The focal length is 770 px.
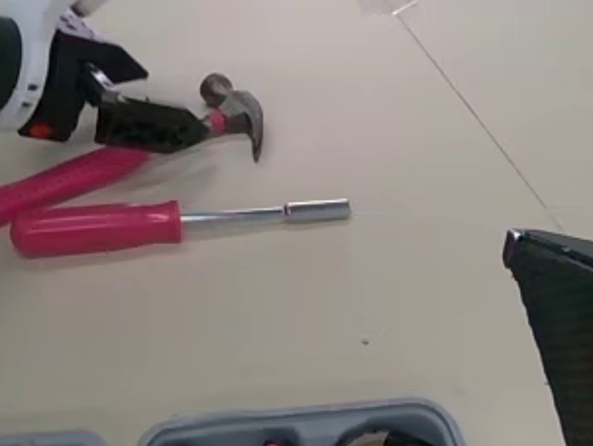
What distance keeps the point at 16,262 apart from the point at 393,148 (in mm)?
226

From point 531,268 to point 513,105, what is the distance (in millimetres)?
426

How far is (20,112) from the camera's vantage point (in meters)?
0.372

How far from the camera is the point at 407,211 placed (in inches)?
16.62

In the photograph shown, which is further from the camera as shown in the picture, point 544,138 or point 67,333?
point 544,138

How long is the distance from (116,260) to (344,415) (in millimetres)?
147

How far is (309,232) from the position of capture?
0.406 metres

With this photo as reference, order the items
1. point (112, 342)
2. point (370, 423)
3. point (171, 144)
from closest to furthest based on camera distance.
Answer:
point (370, 423)
point (112, 342)
point (171, 144)

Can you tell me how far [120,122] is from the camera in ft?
1.299

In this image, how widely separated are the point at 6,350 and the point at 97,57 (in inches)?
6.20

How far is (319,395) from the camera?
327 millimetres

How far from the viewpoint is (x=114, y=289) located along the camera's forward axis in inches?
14.47

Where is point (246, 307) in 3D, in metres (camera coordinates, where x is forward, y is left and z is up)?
(0.364, 0.024, -0.039)

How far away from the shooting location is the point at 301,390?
0.329 m

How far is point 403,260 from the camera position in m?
0.394

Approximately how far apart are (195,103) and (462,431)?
269 mm

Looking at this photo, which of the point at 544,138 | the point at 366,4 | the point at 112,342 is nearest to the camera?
the point at 112,342

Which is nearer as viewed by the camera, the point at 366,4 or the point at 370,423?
the point at 370,423

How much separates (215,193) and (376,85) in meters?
0.153

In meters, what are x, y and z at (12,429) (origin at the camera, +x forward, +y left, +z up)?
(0.301, 0.114, -0.084)

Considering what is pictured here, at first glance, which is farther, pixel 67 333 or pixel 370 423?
pixel 67 333

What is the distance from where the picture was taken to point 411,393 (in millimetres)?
331

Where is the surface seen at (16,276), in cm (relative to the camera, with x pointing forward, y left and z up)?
(37.1, 14.0, -2.7)
